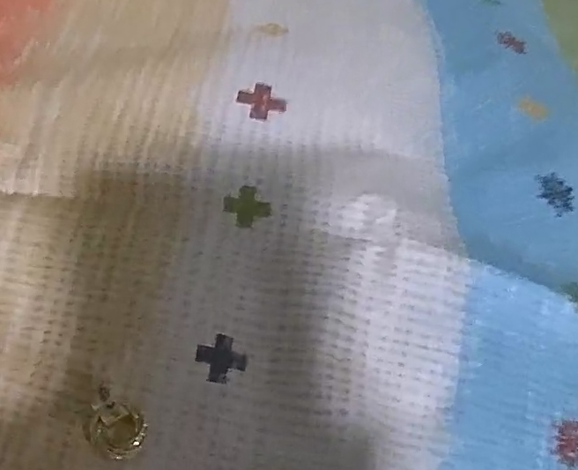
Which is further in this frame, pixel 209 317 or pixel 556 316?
pixel 556 316

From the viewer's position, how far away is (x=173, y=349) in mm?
165

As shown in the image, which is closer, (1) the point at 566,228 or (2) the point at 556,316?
(2) the point at 556,316

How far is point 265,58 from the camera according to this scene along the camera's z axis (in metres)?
0.243

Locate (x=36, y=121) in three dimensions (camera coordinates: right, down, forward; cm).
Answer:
(-9.9, -5.0, 20.2)

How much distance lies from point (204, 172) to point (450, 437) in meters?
0.127

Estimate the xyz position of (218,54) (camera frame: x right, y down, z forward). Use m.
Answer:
(-0.027, -0.083, 0.239)

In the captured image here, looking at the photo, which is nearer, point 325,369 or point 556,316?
point 325,369

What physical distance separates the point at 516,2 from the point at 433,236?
25.6cm

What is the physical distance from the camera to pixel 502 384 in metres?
0.180

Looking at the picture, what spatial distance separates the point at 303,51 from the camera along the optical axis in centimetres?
25.2

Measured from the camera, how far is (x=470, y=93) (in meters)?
0.264

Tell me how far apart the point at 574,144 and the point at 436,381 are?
176 millimetres

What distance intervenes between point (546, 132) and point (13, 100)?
10.17 inches

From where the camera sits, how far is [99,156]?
0.646 feet

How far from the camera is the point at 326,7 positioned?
0.279 metres

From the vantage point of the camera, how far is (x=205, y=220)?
19.1 centimetres

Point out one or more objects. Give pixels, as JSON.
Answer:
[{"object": "gold ring", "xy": [114, 427]}]
